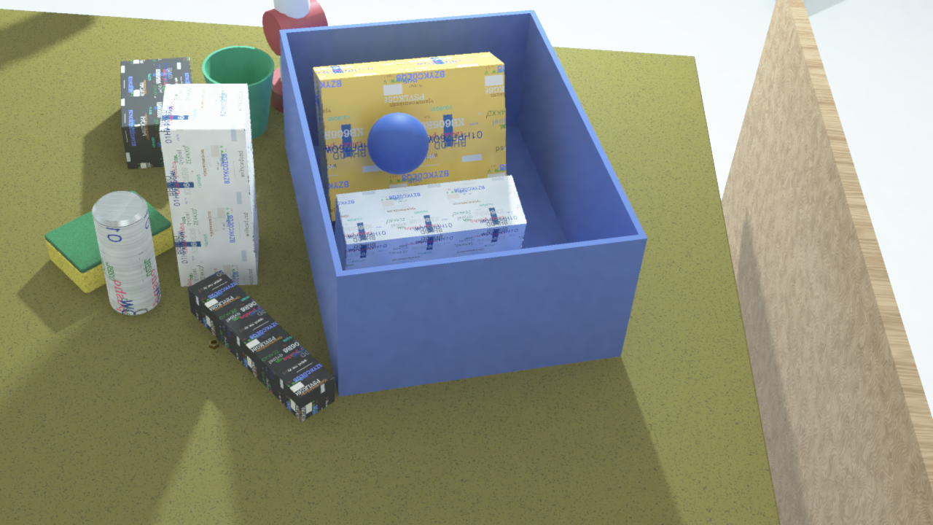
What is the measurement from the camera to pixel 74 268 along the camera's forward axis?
1305mm

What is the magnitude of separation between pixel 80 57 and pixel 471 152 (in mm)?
578

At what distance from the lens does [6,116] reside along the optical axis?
1525 millimetres

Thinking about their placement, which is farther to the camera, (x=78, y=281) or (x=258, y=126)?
(x=258, y=126)

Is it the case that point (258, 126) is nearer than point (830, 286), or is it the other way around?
point (830, 286)

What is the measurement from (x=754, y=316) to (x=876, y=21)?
1750mm

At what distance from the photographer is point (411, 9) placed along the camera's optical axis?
10.007ft

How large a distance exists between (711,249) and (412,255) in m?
0.35

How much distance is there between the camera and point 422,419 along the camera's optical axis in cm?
122.7

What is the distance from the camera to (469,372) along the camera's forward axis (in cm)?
126.3

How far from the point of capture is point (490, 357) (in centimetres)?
125.5

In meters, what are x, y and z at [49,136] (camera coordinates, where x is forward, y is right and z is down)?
(1.502, -0.507, -0.153)

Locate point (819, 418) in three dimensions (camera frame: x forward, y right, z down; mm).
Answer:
(1365, 389, 172)

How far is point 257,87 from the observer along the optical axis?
146.0 centimetres

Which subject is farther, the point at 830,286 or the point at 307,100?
the point at 307,100

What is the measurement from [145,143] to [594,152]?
533mm

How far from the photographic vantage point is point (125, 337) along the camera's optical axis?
1279mm

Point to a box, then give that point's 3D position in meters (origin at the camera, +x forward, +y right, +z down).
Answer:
(211, 181), at (1.237, -0.255, -0.081)
